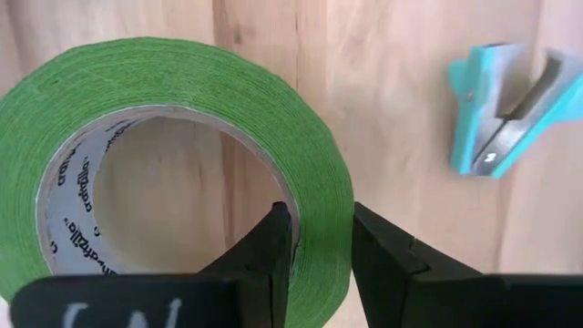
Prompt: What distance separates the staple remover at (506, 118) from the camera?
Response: 0.121 meters

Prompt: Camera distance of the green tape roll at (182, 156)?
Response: 0.126 meters

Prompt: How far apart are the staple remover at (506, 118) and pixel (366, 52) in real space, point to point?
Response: 0.064 meters

